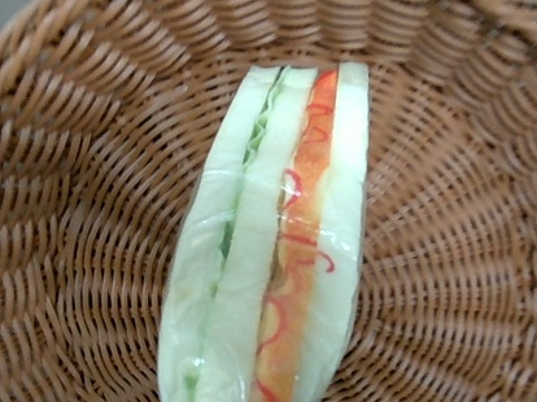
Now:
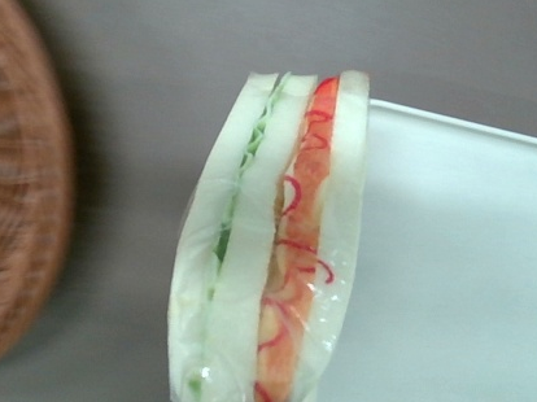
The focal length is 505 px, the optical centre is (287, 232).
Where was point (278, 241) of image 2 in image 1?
moved
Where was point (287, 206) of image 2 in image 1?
moved
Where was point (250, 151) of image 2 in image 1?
moved
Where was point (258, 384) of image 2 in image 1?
moved
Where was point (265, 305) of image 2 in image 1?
moved
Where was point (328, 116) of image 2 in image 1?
moved
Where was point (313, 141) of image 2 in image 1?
moved
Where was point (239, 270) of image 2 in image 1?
moved
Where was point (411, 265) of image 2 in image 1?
out of view
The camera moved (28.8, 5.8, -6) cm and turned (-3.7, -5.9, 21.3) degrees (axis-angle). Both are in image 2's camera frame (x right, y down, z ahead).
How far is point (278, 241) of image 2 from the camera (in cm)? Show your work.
Match in image 1: it moved, so can't triangulate
Depth ~ 13.4 cm
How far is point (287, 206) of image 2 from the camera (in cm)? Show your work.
Match in image 1: it moved, so can't triangulate
Depth ~ 14.0 cm
